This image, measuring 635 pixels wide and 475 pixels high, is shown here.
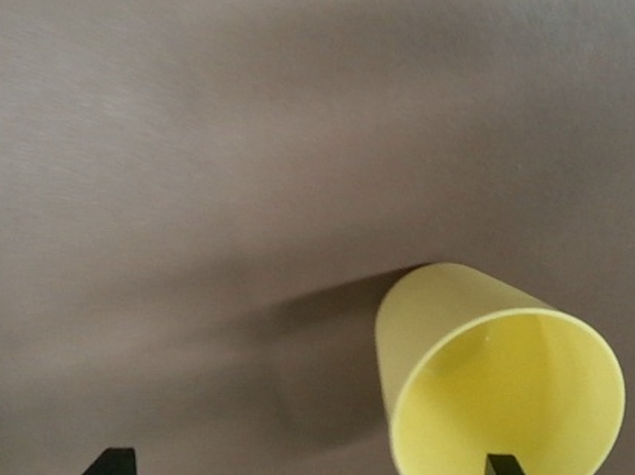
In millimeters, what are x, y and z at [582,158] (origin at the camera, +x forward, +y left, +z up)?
(245, -113, 33)

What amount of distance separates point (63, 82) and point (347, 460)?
0.198 m

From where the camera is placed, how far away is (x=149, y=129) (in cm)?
22.6

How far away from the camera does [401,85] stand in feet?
0.757

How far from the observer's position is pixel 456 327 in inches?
6.82

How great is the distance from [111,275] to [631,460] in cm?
26.6

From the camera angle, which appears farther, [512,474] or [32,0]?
[32,0]

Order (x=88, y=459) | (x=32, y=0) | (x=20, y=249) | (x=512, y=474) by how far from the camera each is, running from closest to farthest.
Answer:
1. (x=512, y=474)
2. (x=32, y=0)
3. (x=20, y=249)
4. (x=88, y=459)

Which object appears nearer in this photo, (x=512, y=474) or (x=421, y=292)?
(x=512, y=474)

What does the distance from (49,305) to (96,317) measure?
1.8 cm

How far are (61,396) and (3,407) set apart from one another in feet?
0.077

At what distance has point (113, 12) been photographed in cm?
21.6

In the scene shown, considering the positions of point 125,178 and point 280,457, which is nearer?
point 125,178

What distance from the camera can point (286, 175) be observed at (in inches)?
9.26

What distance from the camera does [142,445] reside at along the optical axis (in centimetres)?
25.8

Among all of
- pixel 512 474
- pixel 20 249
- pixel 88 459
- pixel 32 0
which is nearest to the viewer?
pixel 512 474

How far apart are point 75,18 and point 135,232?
0.079 meters

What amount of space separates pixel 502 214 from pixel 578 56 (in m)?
0.070

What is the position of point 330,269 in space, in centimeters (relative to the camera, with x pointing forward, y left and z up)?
(24.6, -0.6, -1.4)

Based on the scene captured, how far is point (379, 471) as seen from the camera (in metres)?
0.273

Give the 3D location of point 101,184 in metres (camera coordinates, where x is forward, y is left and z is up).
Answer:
(0.229, 0.082, 0.020)

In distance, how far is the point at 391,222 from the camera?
244 mm

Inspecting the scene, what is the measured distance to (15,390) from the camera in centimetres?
24.6
